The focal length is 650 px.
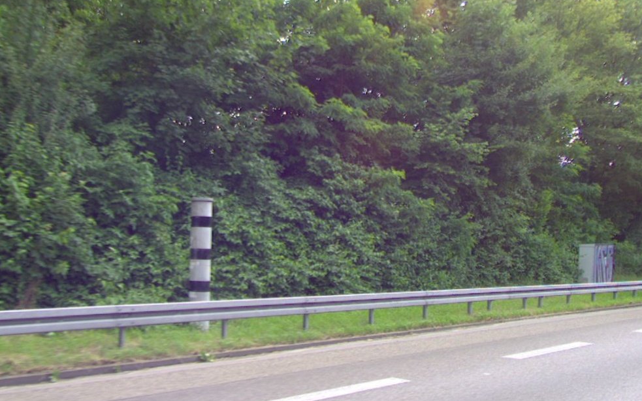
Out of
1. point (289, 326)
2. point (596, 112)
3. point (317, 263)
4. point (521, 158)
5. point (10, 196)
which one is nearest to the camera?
point (10, 196)

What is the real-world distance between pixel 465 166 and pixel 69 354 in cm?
1562

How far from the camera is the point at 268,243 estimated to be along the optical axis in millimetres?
14992

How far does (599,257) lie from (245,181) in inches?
733

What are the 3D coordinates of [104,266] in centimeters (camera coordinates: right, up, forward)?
(-407, -118, 1172)

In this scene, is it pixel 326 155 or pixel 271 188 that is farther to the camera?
pixel 326 155

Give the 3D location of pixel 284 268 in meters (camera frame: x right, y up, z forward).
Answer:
(-0.84, -1.50, 14.73)

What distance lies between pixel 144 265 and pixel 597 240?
2446 cm

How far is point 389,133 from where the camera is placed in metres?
19.7

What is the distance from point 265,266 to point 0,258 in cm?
624

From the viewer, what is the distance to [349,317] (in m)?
13.3

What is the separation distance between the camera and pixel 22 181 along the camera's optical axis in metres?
10.9

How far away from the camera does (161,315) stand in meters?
9.49

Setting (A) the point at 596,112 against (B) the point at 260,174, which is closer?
(B) the point at 260,174

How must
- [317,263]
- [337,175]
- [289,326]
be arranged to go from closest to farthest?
[289,326] → [317,263] → [337,175]

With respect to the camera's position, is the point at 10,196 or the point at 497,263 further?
the point at 497,263

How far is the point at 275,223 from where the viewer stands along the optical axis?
15.5 metres

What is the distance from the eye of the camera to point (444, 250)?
20.4 meters

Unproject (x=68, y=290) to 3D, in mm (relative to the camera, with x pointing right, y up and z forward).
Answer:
(-4612, -1567, 11312)

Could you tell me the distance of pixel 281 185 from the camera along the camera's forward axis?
640 inches

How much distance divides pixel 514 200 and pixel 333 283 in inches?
424

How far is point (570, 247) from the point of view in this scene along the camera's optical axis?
92.3 feet

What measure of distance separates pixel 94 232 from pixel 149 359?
13.2 ft
